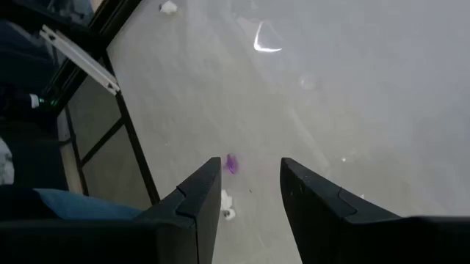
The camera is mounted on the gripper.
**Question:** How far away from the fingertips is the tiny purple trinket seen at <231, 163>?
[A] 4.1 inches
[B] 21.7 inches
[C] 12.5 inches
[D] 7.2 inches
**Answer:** D

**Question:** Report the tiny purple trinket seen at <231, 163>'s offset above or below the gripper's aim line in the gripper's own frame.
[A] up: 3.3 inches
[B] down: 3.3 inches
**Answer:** B

